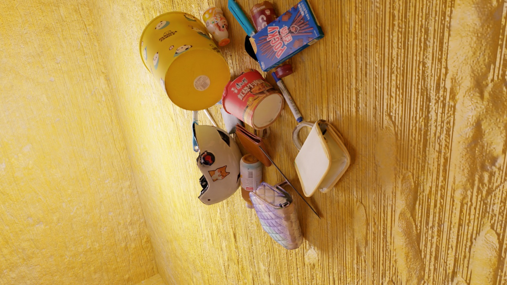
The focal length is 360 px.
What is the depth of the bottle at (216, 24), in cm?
105.2
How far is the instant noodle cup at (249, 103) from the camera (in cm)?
93.7
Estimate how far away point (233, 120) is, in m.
1.190
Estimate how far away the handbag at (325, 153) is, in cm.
84.8
